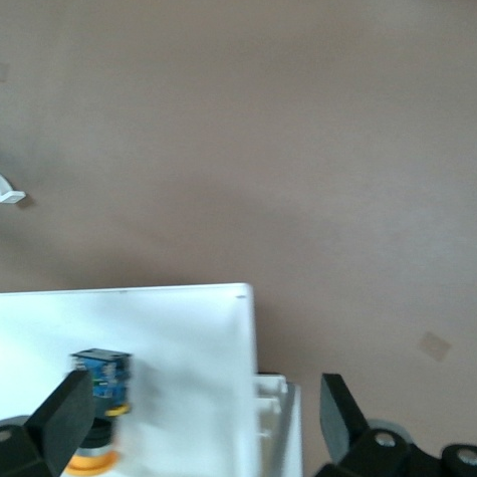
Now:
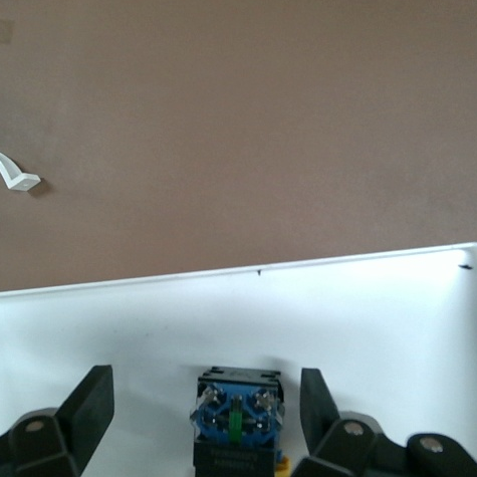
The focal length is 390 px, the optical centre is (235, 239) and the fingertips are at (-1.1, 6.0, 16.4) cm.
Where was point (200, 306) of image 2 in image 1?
[88, 311]
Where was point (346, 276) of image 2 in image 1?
[170, 299]
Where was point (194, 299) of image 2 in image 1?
[84, 307]
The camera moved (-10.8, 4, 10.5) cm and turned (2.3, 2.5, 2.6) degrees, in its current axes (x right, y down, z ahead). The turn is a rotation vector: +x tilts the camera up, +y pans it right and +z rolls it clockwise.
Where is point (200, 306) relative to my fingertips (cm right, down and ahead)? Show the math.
Match in image 1: (88, 311)
Lens distortion: small
Corrected for the turn = (88, 311) rotated by (-2.3, -2.5, -2.6) degrees = (71, 336)
Parallax in x = 71 - 200 = -129 px
Pixels from centre = 71 - 235 = -164 px
Depth = (focal length · move right - pixels from centre · move ahead) / parallax = (390 · (-10.8) - (-164) · 10.5) / (-129) = (-4212 - (-1722)) / (-129) = -2490 / (-129) = 19.3 cm
Right of the camera = (x - centre x) · depth / focal length = (200 - 235) · 19.3 / 390 = -1.7 cm
Down from the camera = (y - centre y) · depth / focal length = (306 - 239) · 19.3 / 390 = 3.3 cm
Offset = (right, down, depth) - fingertips = (-1.7, 3.3, 19.3) - (-1.1, 6.0, 16.4) = (-0.6, -2.7, 2.9) cm
Between the fingers? no
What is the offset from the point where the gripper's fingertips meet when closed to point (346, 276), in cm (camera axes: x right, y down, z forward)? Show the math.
Match in image 1: (170, 299)
Lens distortion: small
Corrected for the turn = (170, 299) rotated by (-2.3, -2.5, -2.6) degrees = (155, 319)
Parallax in x = 155 - 346 = -191 px
Pixels from centre = 155 - 235 = -80 px
Depth = (focal length · move right - pixels from centre · move ahead) / parallax = (390 · (-10.8) - (-80) · 10.5) / (-191) = (-4212 - (-840)) / (-191) = -3372 / (-191) = 17.7 cm
Right of the camera = (x - centre x) · depth / focal length = (346 - 235) · 17.7 / 390 = 5.0 cm
Down from the camera = (y - centre y) · depth / focal length = (276 - 239) · 17.7 / 390 = 1.7 cm
Offset = (right, down, depth) - fingertips = (5.0, 1.7, 17.7) - (-1.1, 6.0, 16.4) = (6.1, -4.3, 1.3) cm
Between the fingers? no
